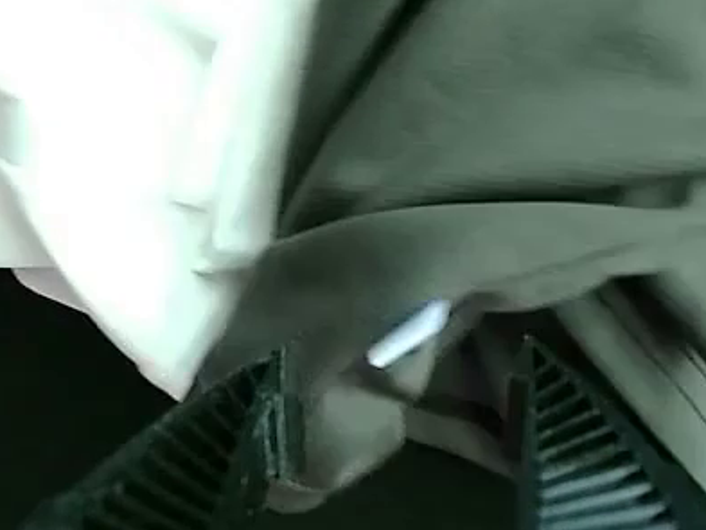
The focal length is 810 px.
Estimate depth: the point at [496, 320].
23.0 centimetres
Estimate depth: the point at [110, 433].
28.0 centimetres
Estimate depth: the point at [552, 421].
10.9 centimetres
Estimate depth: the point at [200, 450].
10.7 centimetres
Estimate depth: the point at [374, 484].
26.3 centimetres
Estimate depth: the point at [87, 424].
28.3 centimetres
